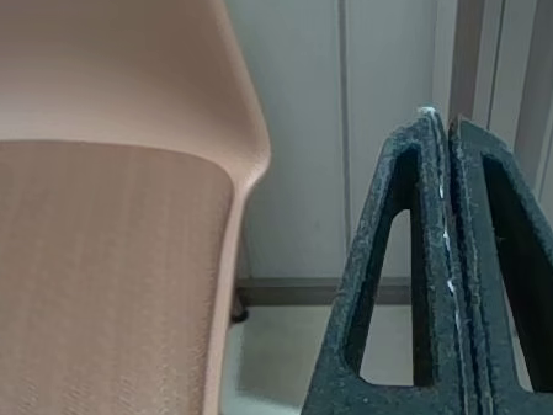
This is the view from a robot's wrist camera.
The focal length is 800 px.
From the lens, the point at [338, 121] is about eighty-five centimetres away.
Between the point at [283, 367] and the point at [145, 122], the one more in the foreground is the point at [145, 122].
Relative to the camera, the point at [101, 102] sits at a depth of sixty-three centimetres.
